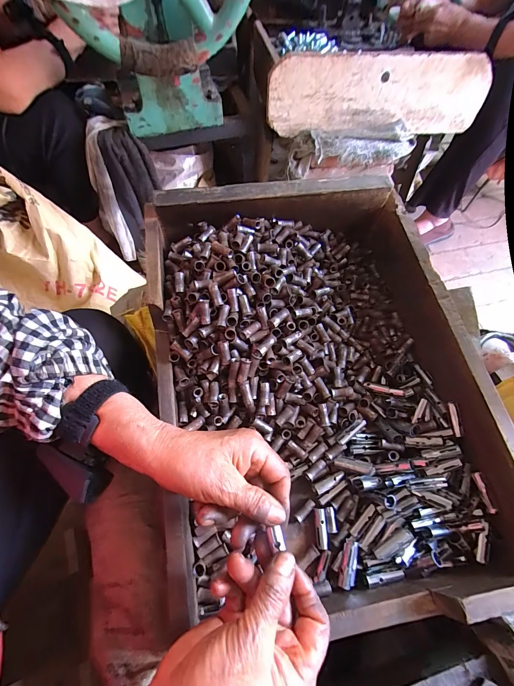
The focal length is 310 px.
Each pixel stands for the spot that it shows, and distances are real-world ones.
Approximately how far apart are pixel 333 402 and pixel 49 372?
0.916ft

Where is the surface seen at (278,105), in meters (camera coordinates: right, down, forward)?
(0.047, -0.520, 0.683)

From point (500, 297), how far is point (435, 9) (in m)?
0.78

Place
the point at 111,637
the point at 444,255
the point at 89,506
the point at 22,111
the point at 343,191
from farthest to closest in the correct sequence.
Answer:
the point at 444,255 > the point at 22,111 > the point at 343,191 > the point at 89,506 > the point at 111,637

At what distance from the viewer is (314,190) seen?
1.264ft

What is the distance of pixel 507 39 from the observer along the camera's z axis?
0.75 metres

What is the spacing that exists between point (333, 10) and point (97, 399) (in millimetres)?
1263

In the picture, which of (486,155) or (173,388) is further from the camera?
(486,155)

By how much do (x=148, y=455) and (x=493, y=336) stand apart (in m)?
0.67

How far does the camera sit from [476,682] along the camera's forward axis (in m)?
0.26

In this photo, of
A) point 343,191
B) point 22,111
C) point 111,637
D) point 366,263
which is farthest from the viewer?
point 22,111

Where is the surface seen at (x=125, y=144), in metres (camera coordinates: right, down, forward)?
(-0.292, -0.440, 0.694)

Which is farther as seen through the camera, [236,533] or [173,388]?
[173,388]

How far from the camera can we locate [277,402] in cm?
34.7

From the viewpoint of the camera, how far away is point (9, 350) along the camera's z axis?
0.878 feet

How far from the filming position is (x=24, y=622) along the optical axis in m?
0.52

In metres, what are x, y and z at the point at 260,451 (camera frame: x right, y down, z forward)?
(0.003, 0.090, 0.260)

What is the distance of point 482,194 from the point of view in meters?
1.22

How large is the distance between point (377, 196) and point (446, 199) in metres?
0.72

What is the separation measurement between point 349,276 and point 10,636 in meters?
0.78

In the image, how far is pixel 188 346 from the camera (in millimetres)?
329

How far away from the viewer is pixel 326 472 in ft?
1.14

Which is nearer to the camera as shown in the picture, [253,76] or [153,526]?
[153,526]
